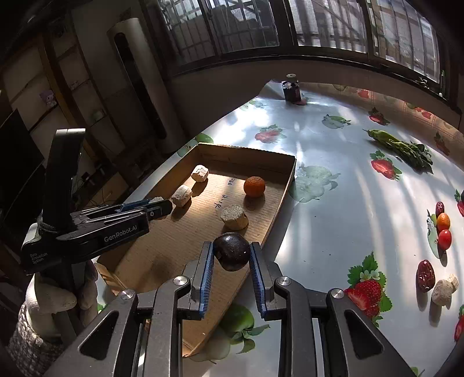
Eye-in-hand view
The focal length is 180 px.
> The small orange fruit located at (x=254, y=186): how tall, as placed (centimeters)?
2.8 cm
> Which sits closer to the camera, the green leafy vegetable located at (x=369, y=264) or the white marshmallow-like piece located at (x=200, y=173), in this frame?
the green leafy vegetable
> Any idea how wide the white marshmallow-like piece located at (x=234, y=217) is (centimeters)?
2.9 cm
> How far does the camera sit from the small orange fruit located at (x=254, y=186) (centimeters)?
25.0 cm
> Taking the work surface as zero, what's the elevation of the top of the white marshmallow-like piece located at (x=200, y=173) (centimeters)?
2.9 cm
